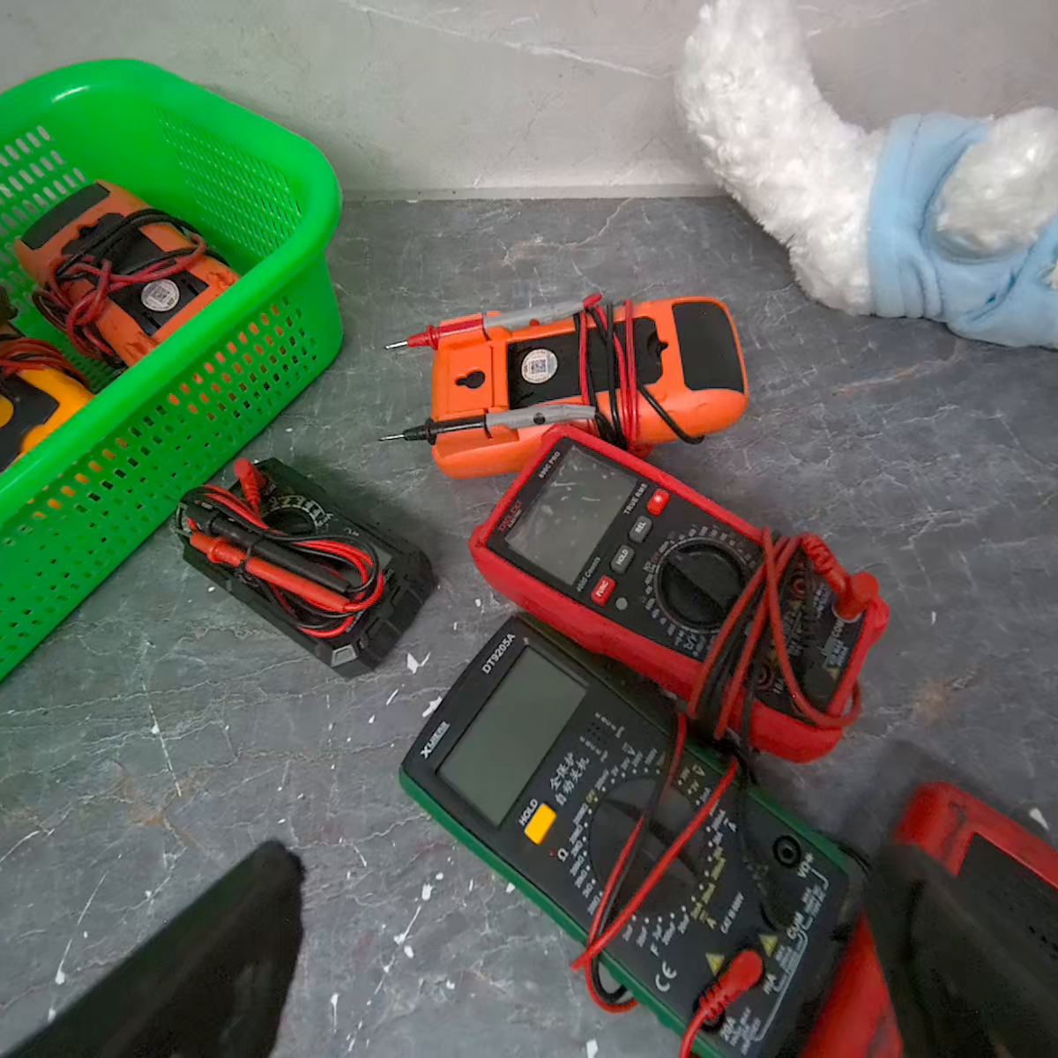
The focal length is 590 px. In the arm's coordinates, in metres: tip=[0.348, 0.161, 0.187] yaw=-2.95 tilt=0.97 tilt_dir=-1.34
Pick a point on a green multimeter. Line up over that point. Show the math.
Green multimeter: at (514, 733)
Spot straight below the gripper: (622, 876)
Error right in the picture ≈ -0.045 m
Error up in the picture ≈ 0.048 m
Picture right, in the arm's axes = (cos(yaw), sin(yaw)) = (cos(-2.95), sin(-2.95)) = (-0.982, -0.190)
Picture up, in the arm's axes = (-sin(yaw), cos(yaw)) = (0.190, -0.982)
Move = error right · picture right + error up · picture up = -0.045 · (-0.982, -0.190) + 0.048 · (0.190, -0.982) = (0.053, -0.039) m
New position = tip + move = (0.348, 0.161) + (0.053, -0.039) = (0.401, 0.122) m
Length of the move = √(0.053² + (-0.039)²) = 0.066 m
Lined up to begin with (within 0.02 m)? 0.066 ≥ 0.02, so no
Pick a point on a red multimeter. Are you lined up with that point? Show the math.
Red multimeter: at (607, 540)
Spot straight below the gripper: (622, 876)
Error right in the picture ≈ -0.005 m
Error up in the picture ≈ 0.121 m
Picture right, in the arm's axes = (cos(yaw), sin(yaw)) = (cos(-2.95), sin(-2.95)) = (-0.982, -0.190)
Picture up, in the arm's axes = (-sin(yaw), cos(yaw)) = (0.190, -0.982)
Move = error right · picture right + error up · picture up = -0.005 · (-0.982, -0.190) + 0.121 · (0.190, -0.982) = (0.028, -0.118) m
New position = tip + move = (0.348, 0.161) + (0.028, -0.118) = (0.376, 0.043) m
Length of the move = √(0.028² + (-0.118)²) = 0.121 m
Lined up (within 0.02 m)? 0.121 ≥ 0.02, so no
